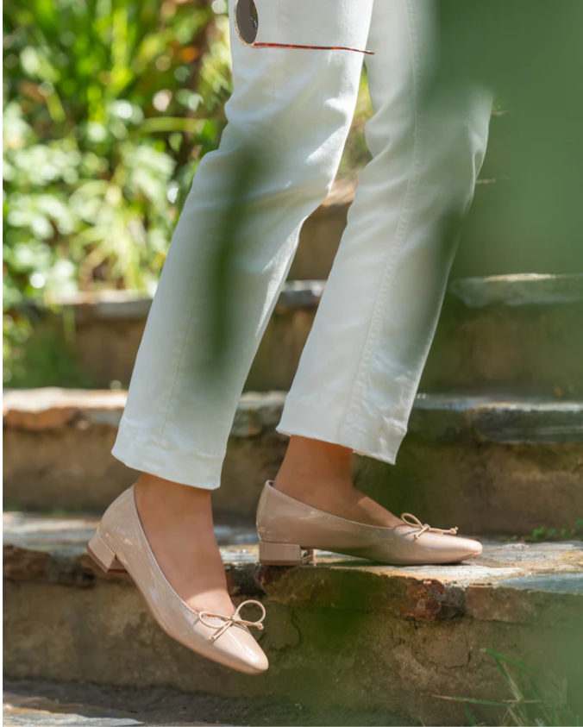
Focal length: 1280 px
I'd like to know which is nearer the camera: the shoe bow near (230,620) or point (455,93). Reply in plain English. From the camera's viewpoint, the closer of the shoe bow near (230,620) and point (455,93) is point (455,93).
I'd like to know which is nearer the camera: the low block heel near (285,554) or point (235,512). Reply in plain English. From the camera's viewpoint, the closer of the low block heel near (285,554) and point (235,512) is the low block heel near (285,554).
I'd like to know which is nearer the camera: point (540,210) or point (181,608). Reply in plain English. From the camera's viewpoint, the closer of point (540,210) and point (181,608) is point (540,210).
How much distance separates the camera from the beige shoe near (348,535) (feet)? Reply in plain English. The beige shoe near (348,535) has a depth from the camera of 4.6 ft.
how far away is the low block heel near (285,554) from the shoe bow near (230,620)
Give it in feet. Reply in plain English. In the real scene, the shoe bow near (230,620) and the low block heel near (285,554) are separated by 0.5 ft, point to point.
